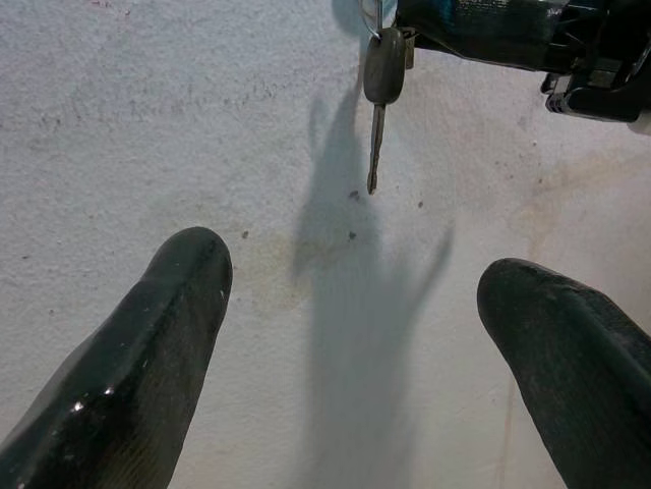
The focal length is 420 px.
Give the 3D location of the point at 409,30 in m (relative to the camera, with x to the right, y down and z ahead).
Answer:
(0.033, -0.090, 0.169)

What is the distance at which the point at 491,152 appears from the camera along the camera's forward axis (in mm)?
285

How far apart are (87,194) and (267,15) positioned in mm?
119

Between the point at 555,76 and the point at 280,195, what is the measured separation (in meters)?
0.14

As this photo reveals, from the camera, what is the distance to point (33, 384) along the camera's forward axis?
20.2 cm

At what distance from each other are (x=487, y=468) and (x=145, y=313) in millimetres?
497

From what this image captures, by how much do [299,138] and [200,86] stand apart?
5.6cm

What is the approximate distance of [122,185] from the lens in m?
0.19

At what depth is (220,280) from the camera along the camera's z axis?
96 mm

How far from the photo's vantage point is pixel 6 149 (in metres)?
0.17

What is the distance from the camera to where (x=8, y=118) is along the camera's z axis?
6.46 inches

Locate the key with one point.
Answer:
(379, 112)

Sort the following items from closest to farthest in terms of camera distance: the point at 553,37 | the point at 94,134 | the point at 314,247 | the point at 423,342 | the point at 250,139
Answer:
the point at 553,37
the point at 94,134
the point at 250,139
the point at 314,247
the point at 423,342

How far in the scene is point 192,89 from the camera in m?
0.19

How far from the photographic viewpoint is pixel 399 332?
0.31m

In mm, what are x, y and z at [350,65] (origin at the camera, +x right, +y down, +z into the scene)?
(11, -99, 224)

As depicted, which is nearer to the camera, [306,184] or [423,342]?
[306,184]
